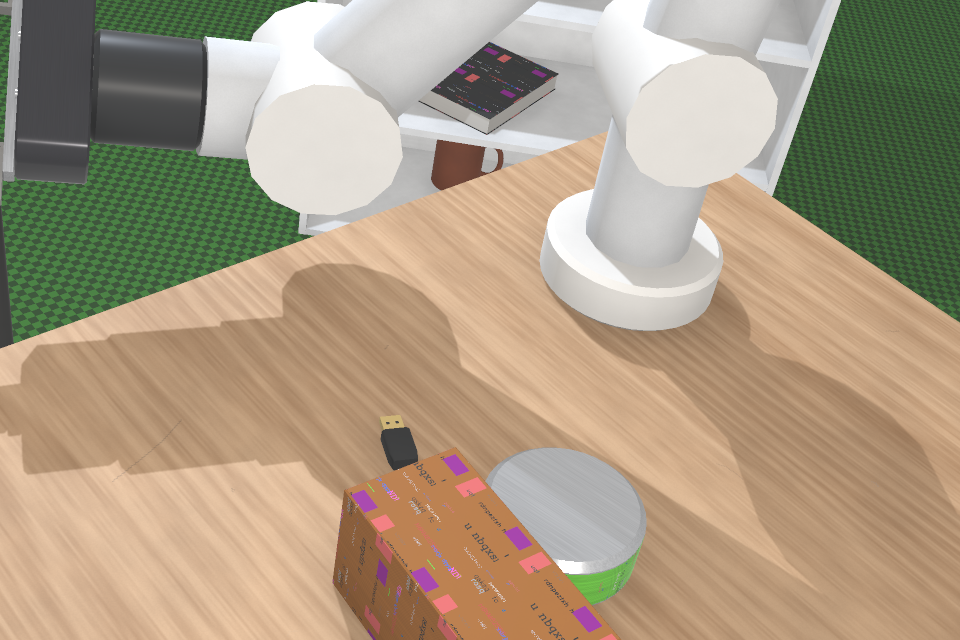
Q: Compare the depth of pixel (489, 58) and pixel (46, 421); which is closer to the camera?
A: pixel (46, 421)
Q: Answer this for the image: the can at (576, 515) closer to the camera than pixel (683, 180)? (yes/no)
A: yes
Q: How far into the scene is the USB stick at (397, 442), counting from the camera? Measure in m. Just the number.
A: 0.728
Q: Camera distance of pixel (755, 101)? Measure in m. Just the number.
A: 0.756
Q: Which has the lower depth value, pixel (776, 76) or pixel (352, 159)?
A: pixel (352, 159)
